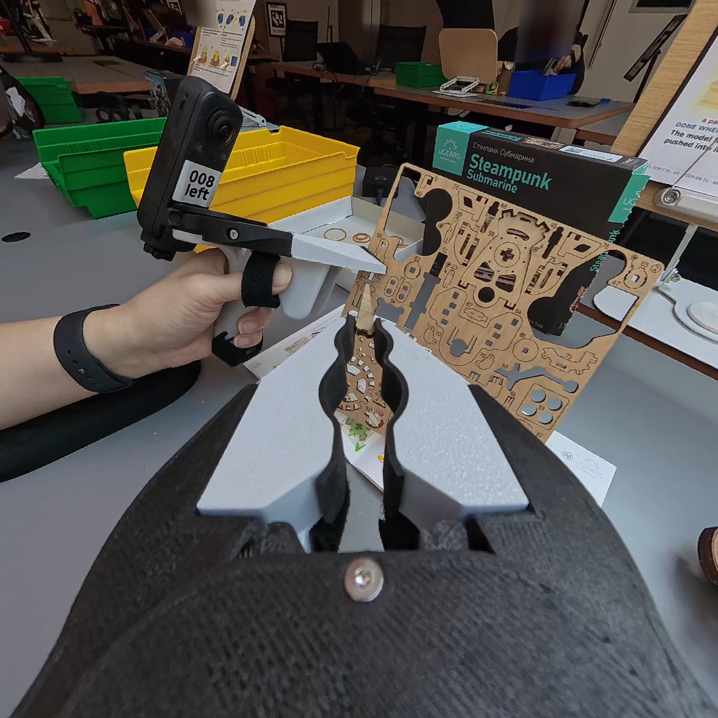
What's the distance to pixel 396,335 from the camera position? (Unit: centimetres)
Close to 11.9 centimetres.
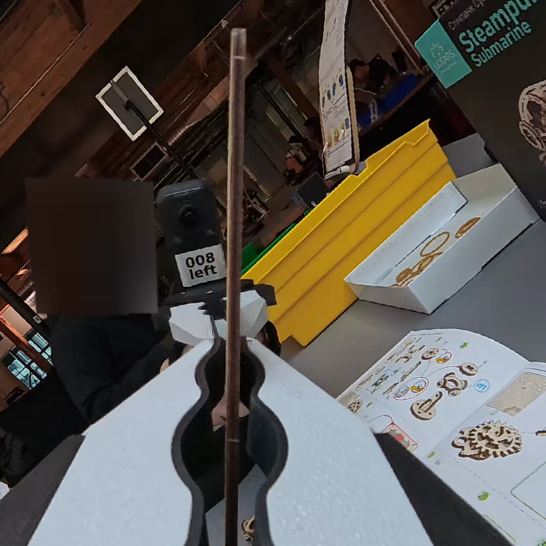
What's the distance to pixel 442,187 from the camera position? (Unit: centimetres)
Close to 62.6 centimetres.
